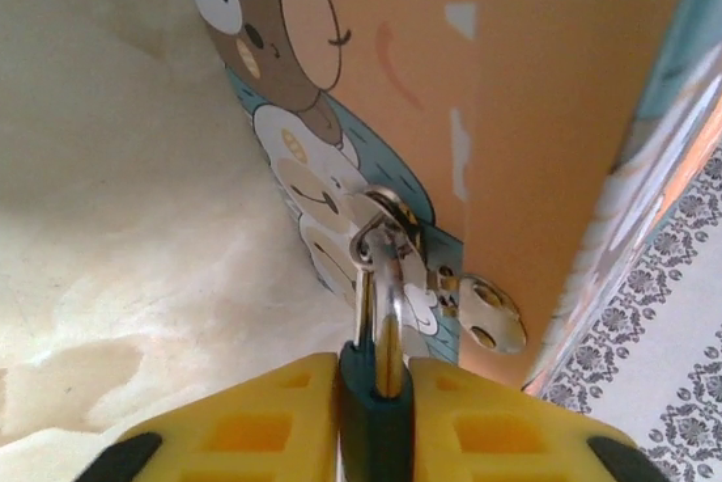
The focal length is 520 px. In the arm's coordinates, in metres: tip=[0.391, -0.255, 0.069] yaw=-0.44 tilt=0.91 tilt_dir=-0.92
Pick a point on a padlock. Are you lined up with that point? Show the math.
Padlock: at (374, 432)
Going straight down, the gripper lands at: (204, 236)
Offset right in the picture ≈ -0.010 m (measured in the arm's xy plane; from this camera angle, the point appears right of the landing spot)
Offset up in the picture ≈ 0.016 m (measured in the arm's xy plane; from this camera angle, the point appears below the landing spot)
Picture right, in the arm's axes = (cos(yaw), sin(yaw)) = (cos(-0.44), sin(-0.44)) = (0.905, -0.426)
Picture up, in the arm's axes = (-sin(yaw), cos(yaw)) = (0.426, 0.905)
Move = offset right * picture right + offset up * picture up = -0.010 * (0.905, -0.426) + 0.016 * (0.426, 0.905) = (-0.002, 0.019) m
New position = tip + move = (0.391, -0.255) + (-0.002, 0.019) = (0.389, -0.236) m
Length of the move = sqrt((-0.002)^2 + 0.019^2) = 0.019 m
Lined up (within 0.02 m)? 0.019 < 0.02, so yes
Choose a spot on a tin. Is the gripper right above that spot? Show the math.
Tin: at (548, 74)
Going straight down, the gripper lands at: (204, 236)
Offset right in the picture ≈ 0.013 m
Offset up in the picture ≈ 0.065 m
Picture right, in the arm's axes = (cos(yaw), sin(yaw)) = (cos(-0.44), sin(-0.44)) = (0.905, -0.426)
Picture up, in the arm's axes = (-sin(yaw), cos(yaw)) = (0.426, 0.905)
Move = offset right * picture right + offset up * picture up = 0.013 * (0.905, -0.426) + 0.065 * (0.426, 0.905) = (0.039, 0.053) m
New position = tip + move = (0.391, -0.255) + (0.039, 0.053) = (0.430, -0.202) m
Length of the move = sqrt(0.039^2 + 0.053^2) = 0.066 m
Lined up (within 0.02 m)? 0.066 >= 0.02, so no
